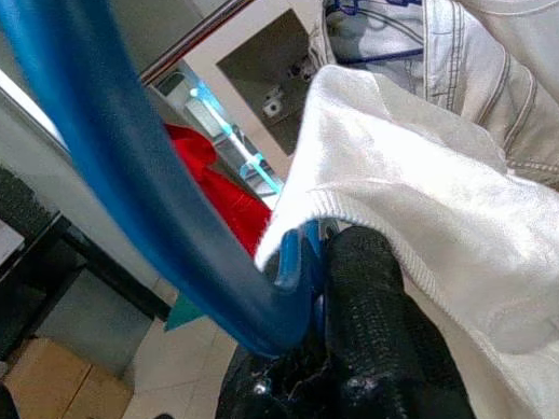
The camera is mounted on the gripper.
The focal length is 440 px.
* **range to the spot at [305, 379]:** 2.4in
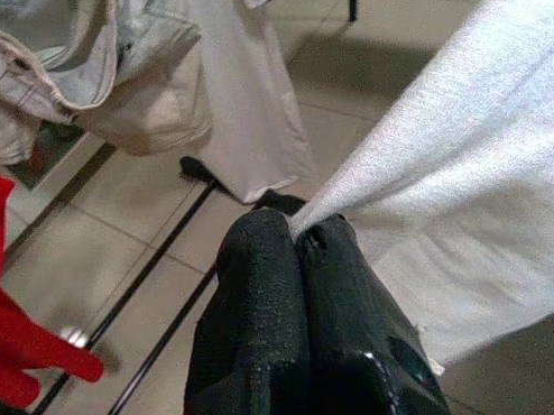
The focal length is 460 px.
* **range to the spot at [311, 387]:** 2.4in
